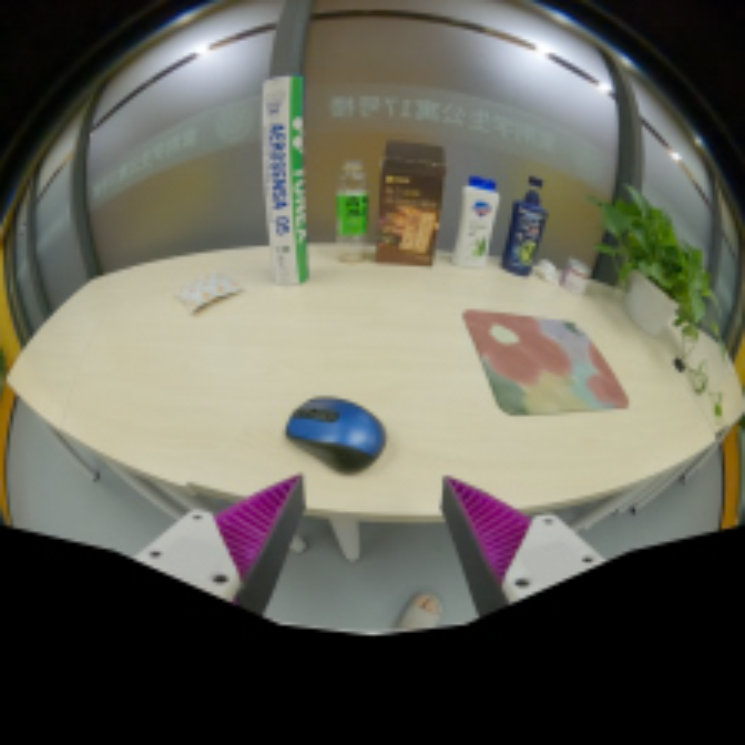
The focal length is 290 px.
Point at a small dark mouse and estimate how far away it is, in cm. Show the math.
Position in the image: (344, 437)
Endpoints: (319, 458), (354, 406)
Size in pixels = sqrt((354 - 319)^2 + (458 - 406)^2) = 63 px
Real size: about 5.5 cm
Distance = focal length * real size / size in pixels = 290 * 5.5 / 63 = 25.3 cm
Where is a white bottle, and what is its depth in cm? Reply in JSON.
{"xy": [480, 207], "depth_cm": 47.8}
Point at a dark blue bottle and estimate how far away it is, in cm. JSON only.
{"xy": [530, 217], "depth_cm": 48.0}
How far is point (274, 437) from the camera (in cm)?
26.9
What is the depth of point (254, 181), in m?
0.61
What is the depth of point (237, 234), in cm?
72.2
